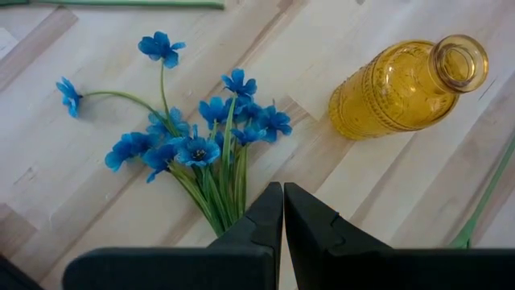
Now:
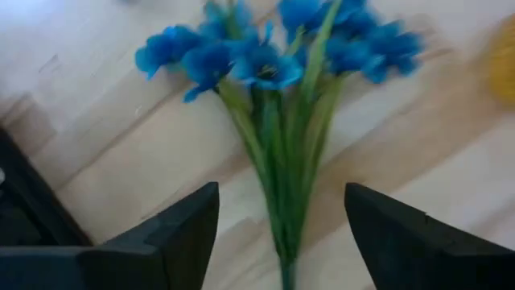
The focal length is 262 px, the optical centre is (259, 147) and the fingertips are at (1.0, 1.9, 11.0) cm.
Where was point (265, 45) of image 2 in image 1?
[195, 139]
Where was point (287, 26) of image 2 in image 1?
[206, 118]
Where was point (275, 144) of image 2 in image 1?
[215, 196]
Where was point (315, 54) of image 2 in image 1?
[227, 136]
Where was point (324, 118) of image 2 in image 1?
[243, 172]
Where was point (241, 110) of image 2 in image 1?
[187, 179]
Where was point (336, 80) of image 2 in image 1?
[244, 147]
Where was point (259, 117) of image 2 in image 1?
[200, 181]
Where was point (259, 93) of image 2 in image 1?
[197, 168]
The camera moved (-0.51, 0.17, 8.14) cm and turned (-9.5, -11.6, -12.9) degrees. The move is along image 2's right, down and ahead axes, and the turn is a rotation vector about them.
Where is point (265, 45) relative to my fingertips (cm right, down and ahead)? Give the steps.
Match in image 1: (195, 139)
Lens distortion: small
With the camera's turn undone = (195, 139) rotated by (9.5, 11.6, 12.9) degrees = (256, 88)
Shift in y = 88 − 45 = 43 px
Pixels from centre = 88 − 147 = -59 px
Depth = (focal length × move down − pixels from centre × move ahead) ÷ shift = (262 × 0.17 − (-59) × 8.14) ÷ 43 = (44.54 − (-480.26)) ÷ 43 = 524.8 ÷ 43 = 12.2 cm
Right of the camera = (x − centre x) × depth ÷ focal length = (265 − 259) × 12.2 ÷ 262 = 0.3 cm
Down from the camera = (y − centre y) × depth ÷ focal length = (45 − 147) × 12.2 ÷ 262 = -4.7 cm
From the fingertips = (right, down, depth) − fingertips = (0.3, -4.7, 12.2) − (1.0, 1.9, 11.0) = (-0.7, -6.6, 1.2) cm
Between the fingers? no
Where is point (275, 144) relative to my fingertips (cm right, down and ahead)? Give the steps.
Match in image 1: (215, 196)
Lens distortion: small, but the shift is too small to rely on once the turn is undone
Estimated depth ≈ 15.6 cm
Right of the camera = (x − centre x) × depth ÷ focal length = (275 − 259) × 15.6 ÷ 262 = 1.0 cm
Down from the camera = (y − centre y) × depth ÷ focal length = (144 − 147) × 15.6 ÷ 262 = -0.2 cm
From the fingertips = (right, down, depth) − fingertips = (1.0, -0.2, 15.6) − (1.0, 1.9, 11.0) = (0.0, -2.1, 4.6) cm
Between the fingers? no
